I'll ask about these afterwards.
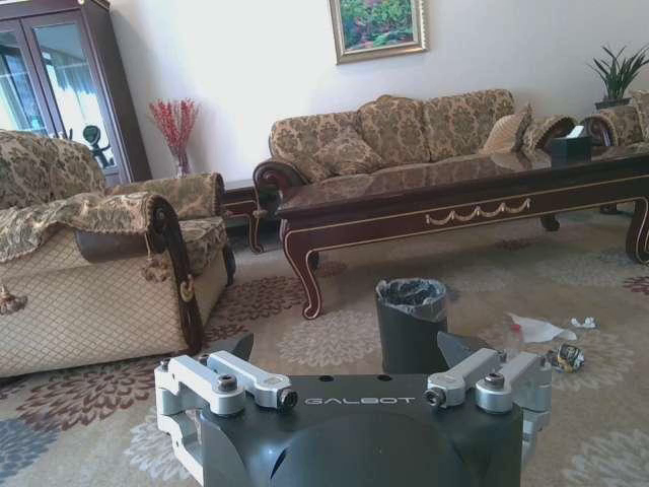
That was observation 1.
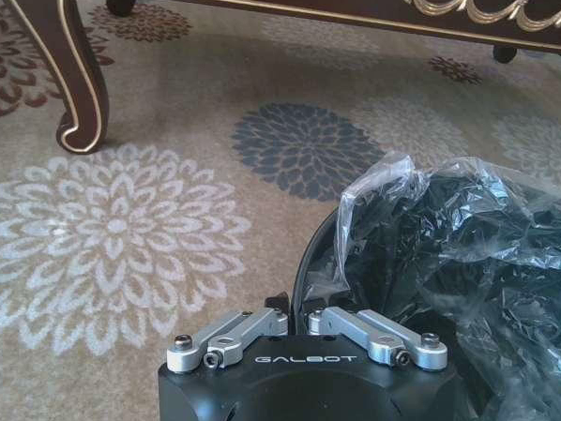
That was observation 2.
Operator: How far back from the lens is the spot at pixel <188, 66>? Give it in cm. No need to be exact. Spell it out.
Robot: one hundred four centimetres
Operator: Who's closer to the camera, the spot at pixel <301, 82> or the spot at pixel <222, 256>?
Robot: the spot at pixel <222, 256>
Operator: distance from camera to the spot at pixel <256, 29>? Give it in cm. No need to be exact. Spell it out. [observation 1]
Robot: three hundred thirty-four centimetres
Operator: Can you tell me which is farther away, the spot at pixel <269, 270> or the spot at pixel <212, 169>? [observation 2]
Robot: the spot at pixel <212, 169>
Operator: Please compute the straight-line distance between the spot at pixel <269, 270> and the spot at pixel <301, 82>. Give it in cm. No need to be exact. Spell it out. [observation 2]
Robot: sixty-nine centimetres
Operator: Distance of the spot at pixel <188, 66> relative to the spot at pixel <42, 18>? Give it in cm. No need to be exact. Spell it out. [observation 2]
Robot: fifty-two centimetres
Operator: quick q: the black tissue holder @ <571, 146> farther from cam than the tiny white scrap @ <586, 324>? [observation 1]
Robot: yes
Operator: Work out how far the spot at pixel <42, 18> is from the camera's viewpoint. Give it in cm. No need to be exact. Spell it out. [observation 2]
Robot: fifty-five centimetres
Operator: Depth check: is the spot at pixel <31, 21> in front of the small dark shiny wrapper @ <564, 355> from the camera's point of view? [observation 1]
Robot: no
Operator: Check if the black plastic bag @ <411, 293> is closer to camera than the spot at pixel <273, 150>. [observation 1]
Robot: yes
